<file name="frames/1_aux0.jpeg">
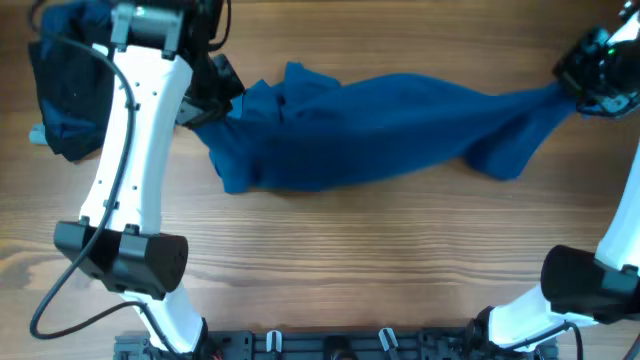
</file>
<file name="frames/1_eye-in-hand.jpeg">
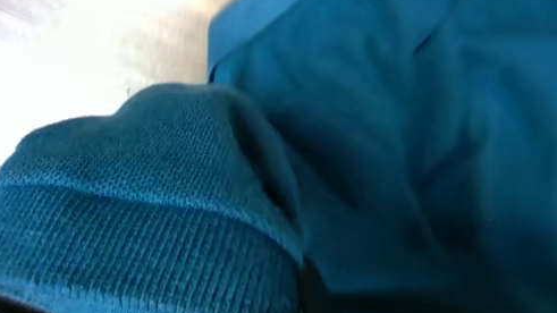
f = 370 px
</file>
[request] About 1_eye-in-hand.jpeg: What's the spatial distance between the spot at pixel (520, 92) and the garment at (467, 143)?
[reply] About 6.4 centimeters apart.
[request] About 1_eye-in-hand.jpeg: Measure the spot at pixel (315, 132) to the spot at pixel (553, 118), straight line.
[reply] It comes to 22.1 centimeters.
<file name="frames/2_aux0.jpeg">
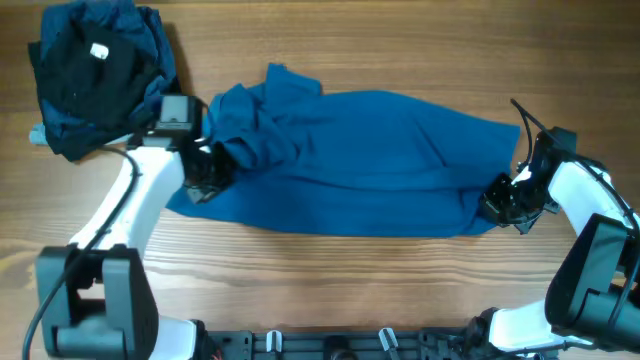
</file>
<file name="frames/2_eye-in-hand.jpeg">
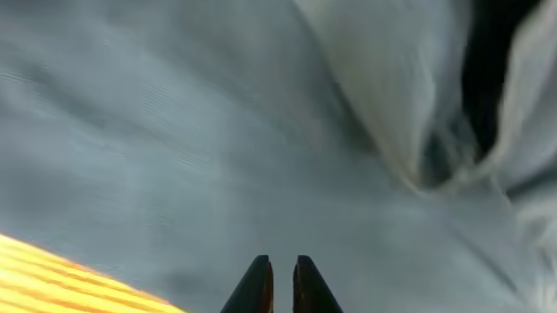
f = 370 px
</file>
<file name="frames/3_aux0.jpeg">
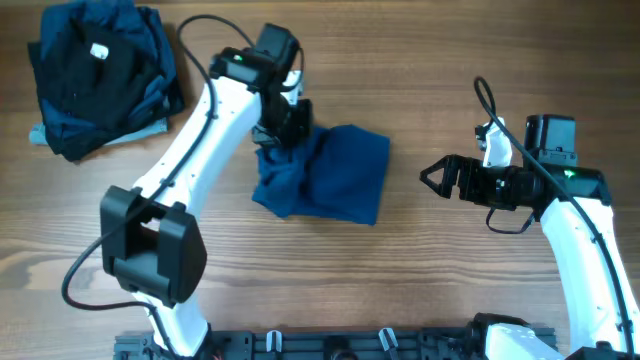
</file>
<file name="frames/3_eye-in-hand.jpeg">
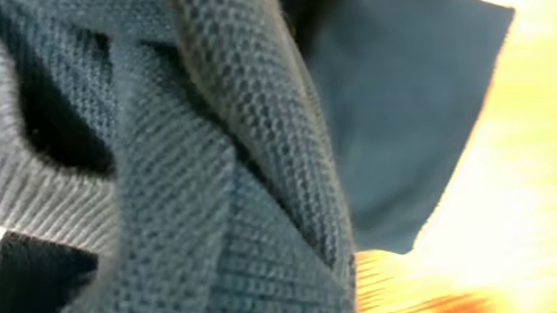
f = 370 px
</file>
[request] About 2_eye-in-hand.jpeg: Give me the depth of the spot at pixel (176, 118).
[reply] It's 14.1 centimeters away.
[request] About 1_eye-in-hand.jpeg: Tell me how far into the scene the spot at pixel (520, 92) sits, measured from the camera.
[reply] The camera is 32.5 centimeters from the spot at pixel (520, 92).
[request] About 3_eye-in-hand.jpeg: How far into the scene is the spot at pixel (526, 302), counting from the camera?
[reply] That's 39.8 centimeters.
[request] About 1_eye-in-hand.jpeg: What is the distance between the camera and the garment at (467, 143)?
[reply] 33.9 centimeters, roughly.
